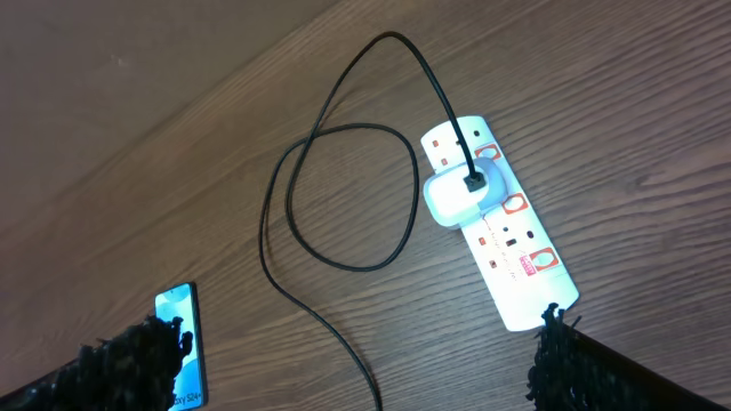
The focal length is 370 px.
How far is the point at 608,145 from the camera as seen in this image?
334 mm

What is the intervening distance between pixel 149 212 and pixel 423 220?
45.3cm

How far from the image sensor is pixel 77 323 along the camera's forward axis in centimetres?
61.7

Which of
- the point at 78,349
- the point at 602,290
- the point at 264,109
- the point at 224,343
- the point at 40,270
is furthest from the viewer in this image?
the point at 40,270

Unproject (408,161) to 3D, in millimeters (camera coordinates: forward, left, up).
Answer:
(416, -51, 47)

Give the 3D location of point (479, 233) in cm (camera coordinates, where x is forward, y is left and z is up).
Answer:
(34.0, -10.7, -2.7)

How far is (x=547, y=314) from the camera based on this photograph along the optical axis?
305 mm

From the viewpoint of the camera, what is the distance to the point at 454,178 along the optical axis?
327 mm

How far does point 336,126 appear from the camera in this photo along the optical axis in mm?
469

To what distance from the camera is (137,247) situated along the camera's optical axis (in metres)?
0.588

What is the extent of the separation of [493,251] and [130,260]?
55.3 cm

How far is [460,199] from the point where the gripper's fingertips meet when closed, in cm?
24.7

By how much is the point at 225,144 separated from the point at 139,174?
0.634 ft

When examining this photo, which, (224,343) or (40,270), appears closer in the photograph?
(224,343)

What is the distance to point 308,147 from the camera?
1.576ft

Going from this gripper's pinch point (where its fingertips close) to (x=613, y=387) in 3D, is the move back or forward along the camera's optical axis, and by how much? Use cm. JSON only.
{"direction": "back", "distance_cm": 2.7}

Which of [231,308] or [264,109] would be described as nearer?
[231,308]

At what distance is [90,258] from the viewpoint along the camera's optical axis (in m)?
0.637

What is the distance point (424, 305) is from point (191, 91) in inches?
18.88

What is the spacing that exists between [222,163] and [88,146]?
277 mm

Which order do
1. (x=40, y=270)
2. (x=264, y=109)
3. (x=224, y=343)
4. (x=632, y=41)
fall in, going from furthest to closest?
(x=40, y=270), (x=264, y=109), (x=224, y=343), (x=632, y=41)

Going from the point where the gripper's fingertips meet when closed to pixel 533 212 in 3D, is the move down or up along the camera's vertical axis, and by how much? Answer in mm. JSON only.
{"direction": "up", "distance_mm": 26}

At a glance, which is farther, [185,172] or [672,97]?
[185,172]

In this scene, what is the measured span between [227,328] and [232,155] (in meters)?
0.239

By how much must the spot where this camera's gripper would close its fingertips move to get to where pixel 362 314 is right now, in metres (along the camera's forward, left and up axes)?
(0.307, -0.001, -0.086)

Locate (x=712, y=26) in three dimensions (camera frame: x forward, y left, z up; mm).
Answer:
(317, -301, 152)

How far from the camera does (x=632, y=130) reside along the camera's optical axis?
1.074ft
